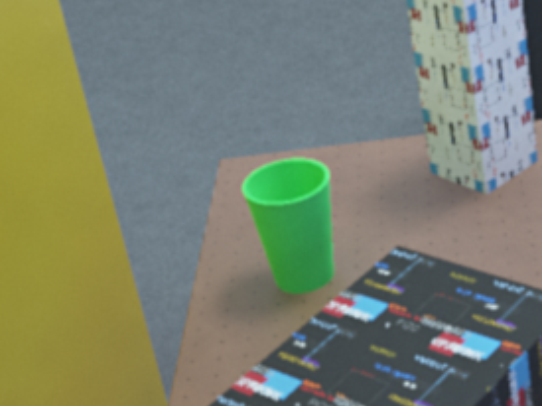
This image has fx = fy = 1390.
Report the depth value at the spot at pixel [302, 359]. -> Roughly 101.8 cm
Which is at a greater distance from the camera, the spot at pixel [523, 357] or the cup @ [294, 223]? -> The cup @ [294, 223]
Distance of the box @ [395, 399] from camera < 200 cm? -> Yes
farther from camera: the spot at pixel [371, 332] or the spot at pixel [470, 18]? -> The spot at pixel [470, 18]
